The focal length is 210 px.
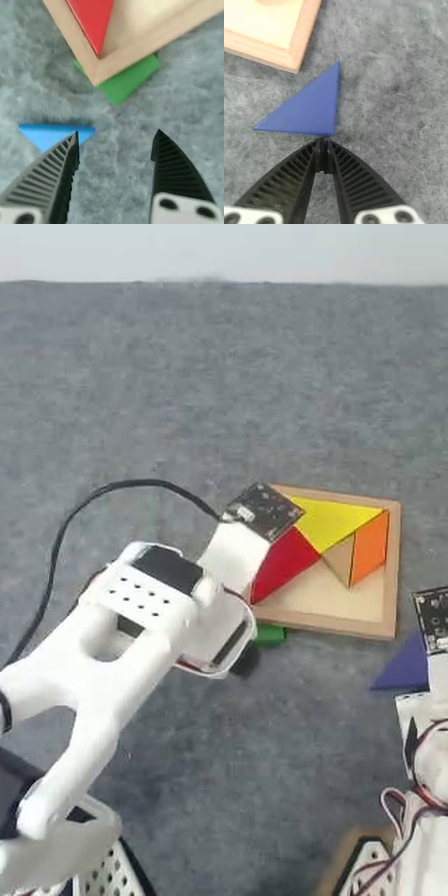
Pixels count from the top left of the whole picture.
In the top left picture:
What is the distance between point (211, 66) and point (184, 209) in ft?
0.307

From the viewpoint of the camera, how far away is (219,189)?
0.164 m

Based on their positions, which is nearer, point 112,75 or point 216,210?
point 216,210

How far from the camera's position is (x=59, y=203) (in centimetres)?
8.1

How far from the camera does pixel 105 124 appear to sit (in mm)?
142

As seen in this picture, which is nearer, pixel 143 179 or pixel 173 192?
pixel 173 192

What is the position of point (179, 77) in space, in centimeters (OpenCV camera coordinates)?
(4.2, -2.2, 13.5)

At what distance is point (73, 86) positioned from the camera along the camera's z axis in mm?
133

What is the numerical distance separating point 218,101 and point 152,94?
0.043 meters

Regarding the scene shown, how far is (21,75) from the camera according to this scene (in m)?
0.129

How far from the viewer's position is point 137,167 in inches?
6.07

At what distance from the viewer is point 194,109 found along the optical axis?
0.142 metres

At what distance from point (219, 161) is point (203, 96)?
51 millimetres

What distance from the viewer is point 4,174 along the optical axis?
15.0cm

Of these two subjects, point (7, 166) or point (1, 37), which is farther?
point (7, 166)

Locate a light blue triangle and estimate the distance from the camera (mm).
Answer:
(45, 131), 132 mm

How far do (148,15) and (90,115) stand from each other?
0.069 m

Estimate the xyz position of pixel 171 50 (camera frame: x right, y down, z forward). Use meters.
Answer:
(0.036, -0.037, 0.129)
